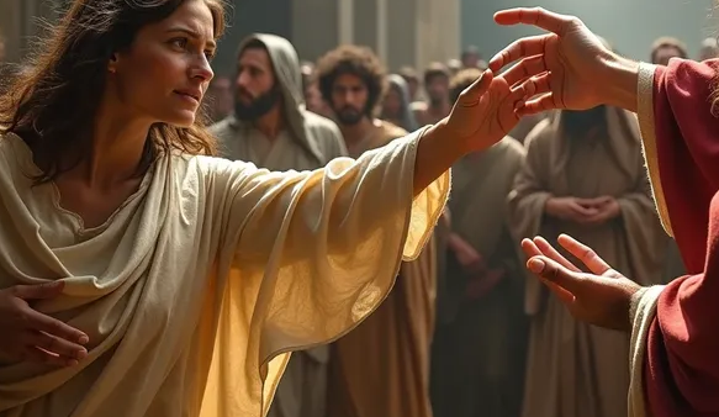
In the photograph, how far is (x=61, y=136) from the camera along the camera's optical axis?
11.3 ft

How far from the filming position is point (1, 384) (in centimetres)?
320

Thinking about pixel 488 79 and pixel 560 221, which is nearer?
pixel 488 79

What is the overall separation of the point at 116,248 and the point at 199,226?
21 cm

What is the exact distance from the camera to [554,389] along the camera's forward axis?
7130 millimetres

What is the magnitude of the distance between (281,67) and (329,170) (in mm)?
4586

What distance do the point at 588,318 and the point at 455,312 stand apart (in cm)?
543

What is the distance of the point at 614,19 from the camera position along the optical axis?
68.5 feet

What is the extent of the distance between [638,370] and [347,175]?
87 centimetres

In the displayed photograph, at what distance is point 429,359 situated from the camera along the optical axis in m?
8.24

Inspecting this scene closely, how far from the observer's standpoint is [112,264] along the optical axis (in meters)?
3.26

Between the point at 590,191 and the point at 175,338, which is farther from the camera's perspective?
the point at 590,191

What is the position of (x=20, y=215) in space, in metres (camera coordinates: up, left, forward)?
(-0.02, 0.80, 3.25)

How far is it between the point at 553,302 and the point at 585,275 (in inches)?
165

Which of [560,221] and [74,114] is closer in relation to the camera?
[74,114]

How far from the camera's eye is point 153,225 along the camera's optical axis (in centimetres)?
332

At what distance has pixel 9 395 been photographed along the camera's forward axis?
3.18m

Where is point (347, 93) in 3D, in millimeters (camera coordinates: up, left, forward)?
(711, 76, 8464)

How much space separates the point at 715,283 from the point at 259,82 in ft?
17.8

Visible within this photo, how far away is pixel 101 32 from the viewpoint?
134 inches

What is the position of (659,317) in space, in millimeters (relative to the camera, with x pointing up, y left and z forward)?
(-229, -629, 2872)

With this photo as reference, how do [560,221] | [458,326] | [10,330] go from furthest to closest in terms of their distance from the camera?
[458,326], [560,221], [10,330]

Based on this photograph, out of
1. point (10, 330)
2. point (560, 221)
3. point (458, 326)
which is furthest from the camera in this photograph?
point (458, 326)
